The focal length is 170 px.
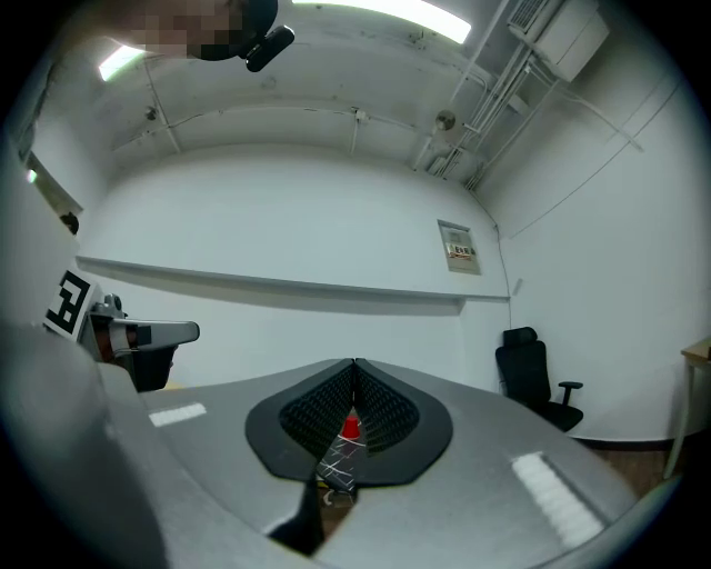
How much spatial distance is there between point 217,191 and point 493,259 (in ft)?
9.06

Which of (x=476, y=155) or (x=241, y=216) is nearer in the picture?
(x=241, y=216)

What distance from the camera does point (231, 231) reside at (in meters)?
1.03

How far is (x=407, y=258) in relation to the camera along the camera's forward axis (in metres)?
1.24

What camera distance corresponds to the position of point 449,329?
1.28 metres

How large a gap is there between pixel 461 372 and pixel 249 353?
1.63m

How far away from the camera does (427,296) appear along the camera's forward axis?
1.29m

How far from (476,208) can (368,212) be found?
1486mm

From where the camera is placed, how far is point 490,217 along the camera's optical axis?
5.537 feet

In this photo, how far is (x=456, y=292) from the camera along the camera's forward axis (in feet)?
4.01

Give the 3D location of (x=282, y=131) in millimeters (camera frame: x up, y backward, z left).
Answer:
(1557, -1337, 777)

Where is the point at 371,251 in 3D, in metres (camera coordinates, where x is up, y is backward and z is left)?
(0.198, -1.193, -0.110)

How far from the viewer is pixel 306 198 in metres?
1.25

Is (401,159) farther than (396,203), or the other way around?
(401,159)

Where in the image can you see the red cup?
(351, 427)

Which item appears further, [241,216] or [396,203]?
[396,203]

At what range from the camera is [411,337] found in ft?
3.93

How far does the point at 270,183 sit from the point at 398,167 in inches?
54.07
